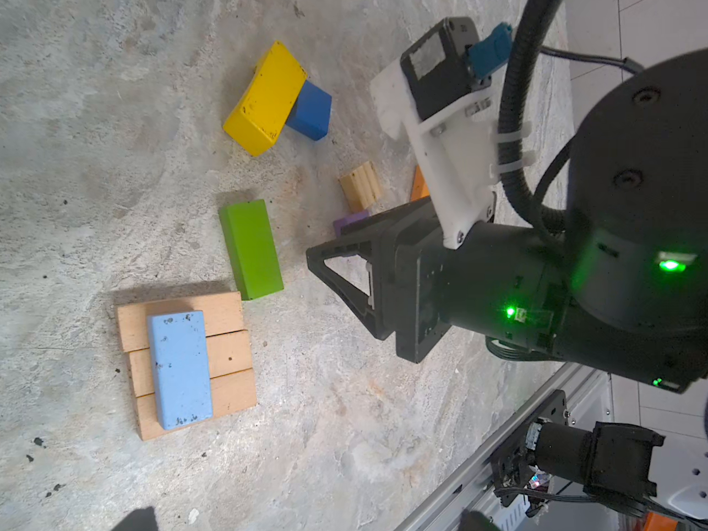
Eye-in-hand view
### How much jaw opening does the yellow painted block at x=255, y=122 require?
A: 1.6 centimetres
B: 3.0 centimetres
B

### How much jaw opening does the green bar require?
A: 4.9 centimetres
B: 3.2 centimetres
B

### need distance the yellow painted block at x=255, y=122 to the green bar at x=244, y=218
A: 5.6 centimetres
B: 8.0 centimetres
A

